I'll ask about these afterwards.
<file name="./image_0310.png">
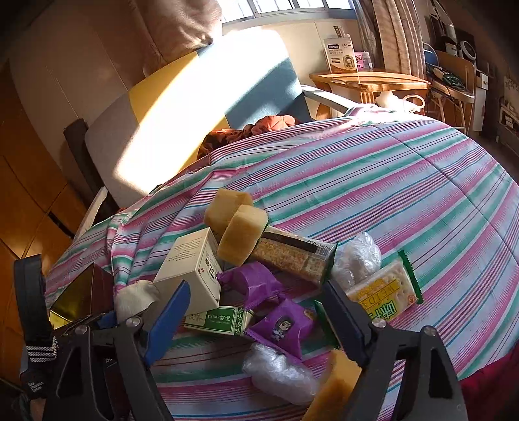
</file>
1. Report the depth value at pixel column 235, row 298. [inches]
about 8.9 in
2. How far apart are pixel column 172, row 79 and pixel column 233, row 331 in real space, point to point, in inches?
about 37.9 in
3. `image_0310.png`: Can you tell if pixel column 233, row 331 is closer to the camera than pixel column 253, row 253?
yes
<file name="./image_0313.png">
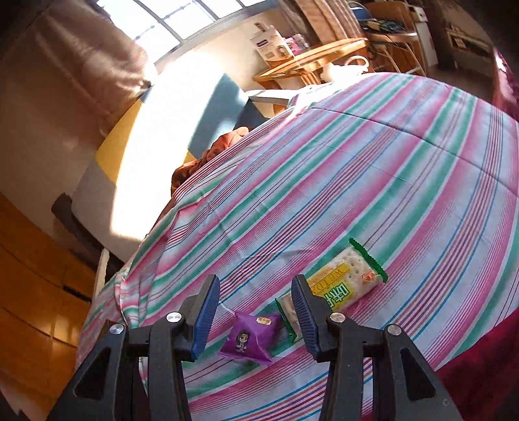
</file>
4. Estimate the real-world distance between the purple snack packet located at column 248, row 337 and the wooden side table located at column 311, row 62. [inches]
about 35.7 in
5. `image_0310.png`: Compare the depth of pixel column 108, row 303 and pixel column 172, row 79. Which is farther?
pixel column 172, row 79
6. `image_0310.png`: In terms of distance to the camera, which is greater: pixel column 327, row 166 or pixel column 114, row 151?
pixel column 114, row 151
